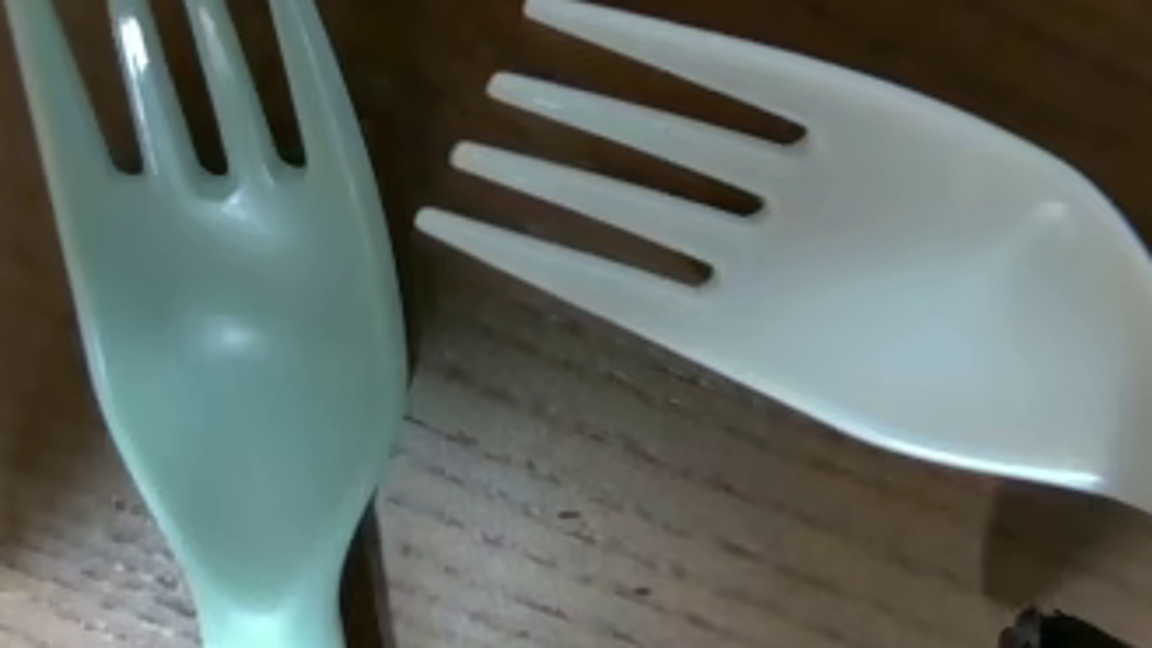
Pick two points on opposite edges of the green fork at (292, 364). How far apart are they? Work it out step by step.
Physical size ≈ 2.5 cm
Edge pixels: (102, 409), (399, 340)
Size in pixels = √((399 - 102)² + (409 - 340)²) = 305 px
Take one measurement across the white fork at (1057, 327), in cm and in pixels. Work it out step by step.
Physical size ≈ 2.2 cm
Edge pixels: (992, 471), (1111, 209)
Size in pixels = √((1111 - 992)² + (471 - 209)²) = 288 px
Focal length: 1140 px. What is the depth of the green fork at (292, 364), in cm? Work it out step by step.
Depth = focal length × physical size / size in pixels = 1140 × 2.5 / 305 = 9.3 cm
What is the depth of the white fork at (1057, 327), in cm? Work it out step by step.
Depth = focal length × physical size / size in pixels = 1140 × 2.2 / 288 = 8.7 cm
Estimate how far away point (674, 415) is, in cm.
9.6
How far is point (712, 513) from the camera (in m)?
0.100
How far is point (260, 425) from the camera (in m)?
0.093
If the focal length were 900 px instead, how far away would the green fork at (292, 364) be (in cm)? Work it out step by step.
Depth = focal length × physical size / size in pixels = 900 × 2.5 / 305 = 7.4 cm
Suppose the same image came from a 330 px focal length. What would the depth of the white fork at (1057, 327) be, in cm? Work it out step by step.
Depth = focal length × physical size / size in pixels = 330 × 2.2 / 288 = 2.5 cm
